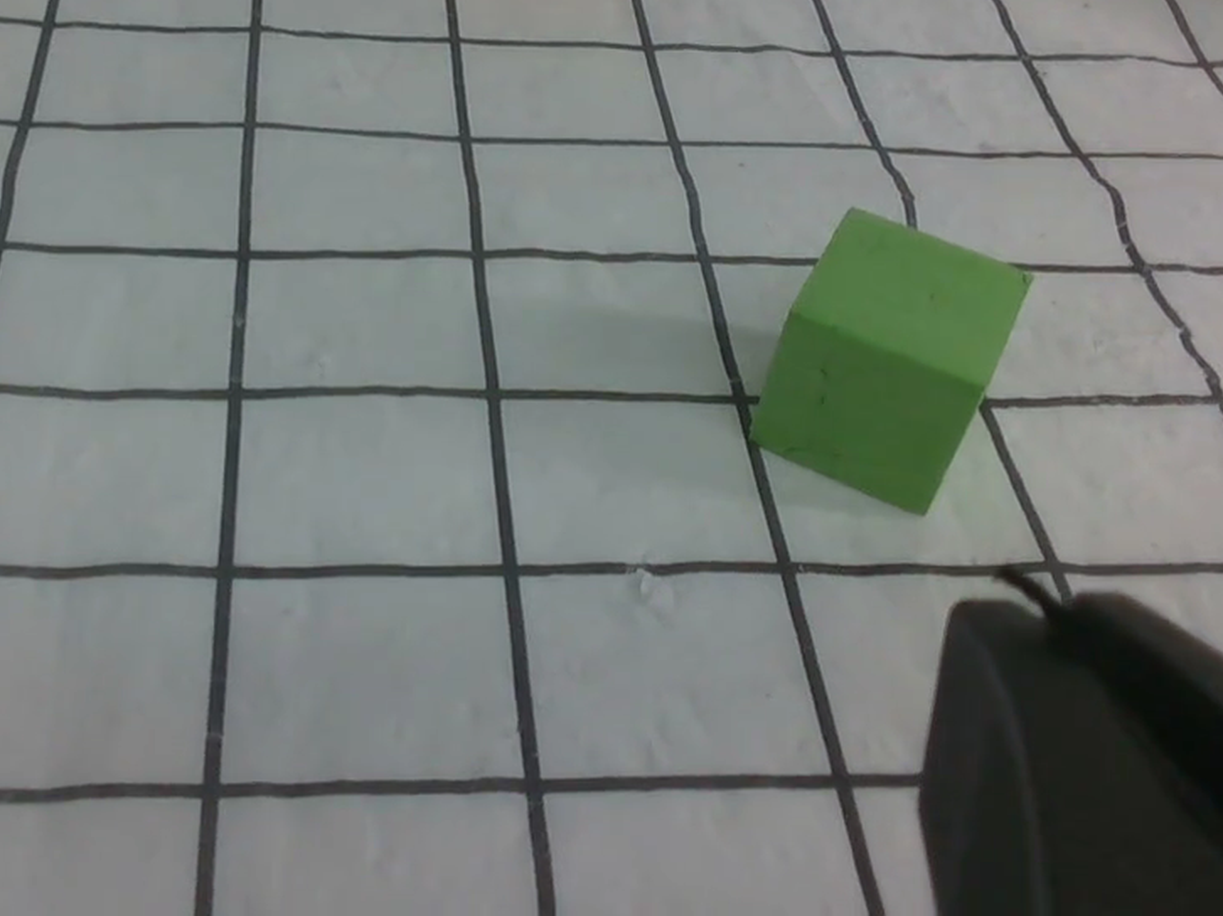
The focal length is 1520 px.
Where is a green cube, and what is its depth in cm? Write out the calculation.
Location: (888, 362)
Opposite edges: (836, 479), (935, 237)
Apparent size = sqrt((935 - 836)**2 + (479 - 237)**2) = 261 px
True size ~ 5.1 cm
Distance from the camera = focal length * true size / apparent size = 1520 * 5.1 / 261 = 29.7 cm
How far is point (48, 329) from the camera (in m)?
0.320
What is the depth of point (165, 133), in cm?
37.3
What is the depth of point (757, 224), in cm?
36.5
